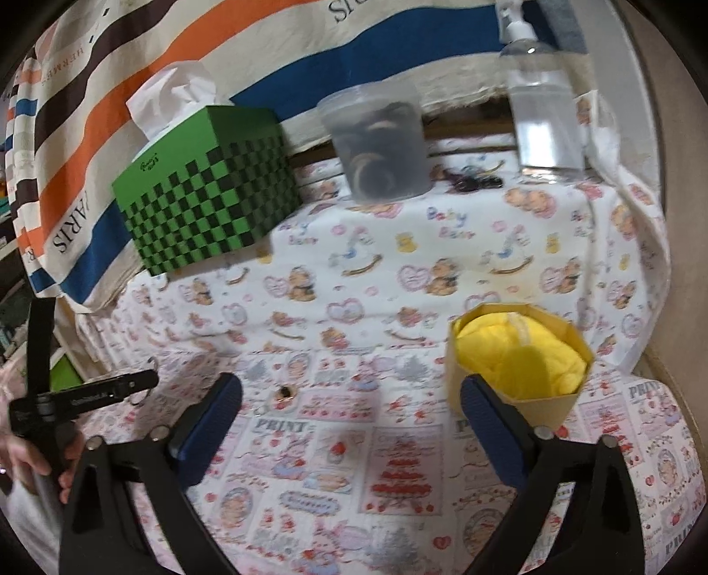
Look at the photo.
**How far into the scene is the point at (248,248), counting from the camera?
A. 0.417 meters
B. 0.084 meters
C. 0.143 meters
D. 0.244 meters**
D

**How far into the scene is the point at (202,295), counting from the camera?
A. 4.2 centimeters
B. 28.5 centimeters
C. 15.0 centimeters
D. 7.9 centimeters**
B

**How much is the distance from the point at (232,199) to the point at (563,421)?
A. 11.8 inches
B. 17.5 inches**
A

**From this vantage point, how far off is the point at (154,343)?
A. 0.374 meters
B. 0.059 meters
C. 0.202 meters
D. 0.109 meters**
A

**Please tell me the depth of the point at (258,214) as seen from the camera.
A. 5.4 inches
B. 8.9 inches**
B

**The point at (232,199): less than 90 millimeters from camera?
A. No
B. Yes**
A

